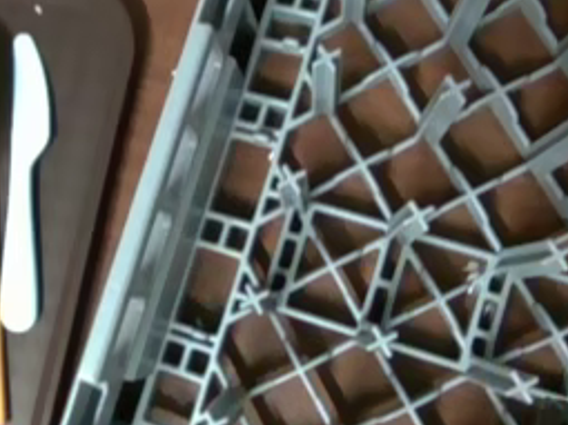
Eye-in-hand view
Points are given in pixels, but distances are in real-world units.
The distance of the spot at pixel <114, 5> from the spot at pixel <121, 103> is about 0.059 meters.
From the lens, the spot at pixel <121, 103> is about 0.397 meters away.
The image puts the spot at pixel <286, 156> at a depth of 0.390 meters.
